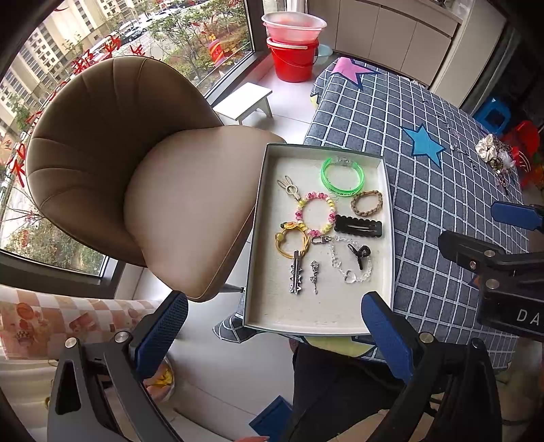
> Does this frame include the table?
yep
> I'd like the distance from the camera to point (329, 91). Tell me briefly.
It's roughly 16.2 in from the lens.
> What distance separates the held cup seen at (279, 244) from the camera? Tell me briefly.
I can't see the held cup here.
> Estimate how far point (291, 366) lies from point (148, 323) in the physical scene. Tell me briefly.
Close to 34.6 in.
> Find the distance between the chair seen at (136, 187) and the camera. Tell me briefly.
Depth: 20.8 in.
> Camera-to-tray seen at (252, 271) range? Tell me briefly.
The camera is 11.9 in from the tray seen at (252, 271).
